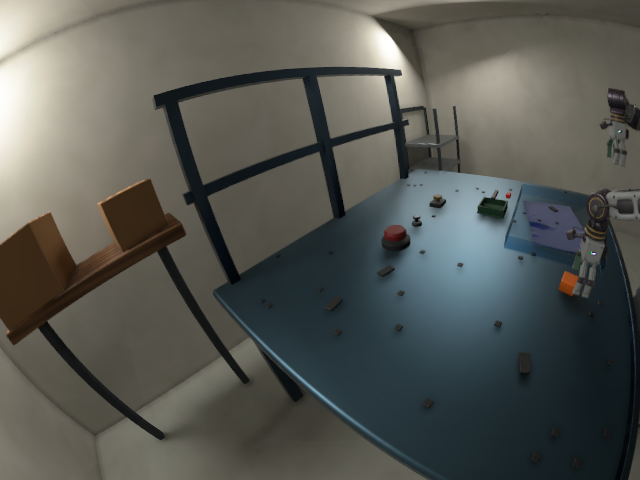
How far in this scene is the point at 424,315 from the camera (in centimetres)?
59.9

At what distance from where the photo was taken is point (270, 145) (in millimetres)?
1573

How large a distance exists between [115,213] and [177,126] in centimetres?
38.3

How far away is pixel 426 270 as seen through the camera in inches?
29.62

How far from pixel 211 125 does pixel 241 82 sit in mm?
642

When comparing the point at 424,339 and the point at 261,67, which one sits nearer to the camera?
the point at 424,339

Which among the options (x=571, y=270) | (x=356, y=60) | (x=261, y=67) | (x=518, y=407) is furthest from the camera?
(x=356, y=60)

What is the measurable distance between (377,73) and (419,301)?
48.28 inches

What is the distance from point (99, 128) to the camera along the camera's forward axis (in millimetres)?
858

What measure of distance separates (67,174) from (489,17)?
12.805ft

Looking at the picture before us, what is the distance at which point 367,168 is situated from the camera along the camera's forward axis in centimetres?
227.0

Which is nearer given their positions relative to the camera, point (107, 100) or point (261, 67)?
point (107, 100)

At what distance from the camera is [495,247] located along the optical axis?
753mm

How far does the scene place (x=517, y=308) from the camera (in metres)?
0.512

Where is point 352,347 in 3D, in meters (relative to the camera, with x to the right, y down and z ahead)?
(0.077, 0.256, 0.569)

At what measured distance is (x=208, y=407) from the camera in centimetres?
126.0

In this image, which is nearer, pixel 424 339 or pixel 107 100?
pixel 424 339

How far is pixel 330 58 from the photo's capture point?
1.698 m

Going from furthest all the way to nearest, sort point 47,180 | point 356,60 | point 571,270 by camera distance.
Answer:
point 356,60, point 47,180, point 571,270

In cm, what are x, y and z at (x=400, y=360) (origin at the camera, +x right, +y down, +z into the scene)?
(17.8, 26.6, 50.3)

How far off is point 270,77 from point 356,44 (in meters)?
1.628

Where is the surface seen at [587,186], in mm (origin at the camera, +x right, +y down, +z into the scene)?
(3025, -605, 1702)

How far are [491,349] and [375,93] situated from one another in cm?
236.0
